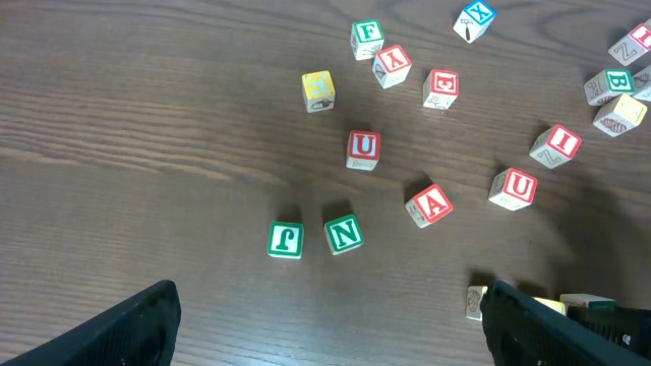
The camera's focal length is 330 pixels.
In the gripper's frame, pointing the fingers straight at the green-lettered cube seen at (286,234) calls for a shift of 38 mm left and 103 mm down.
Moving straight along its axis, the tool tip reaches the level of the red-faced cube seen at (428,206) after 204 mm.
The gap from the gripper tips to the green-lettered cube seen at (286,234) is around 211 mm.
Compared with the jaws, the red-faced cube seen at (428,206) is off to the right.
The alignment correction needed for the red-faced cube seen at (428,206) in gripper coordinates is 97 mm right and 87 mm down.
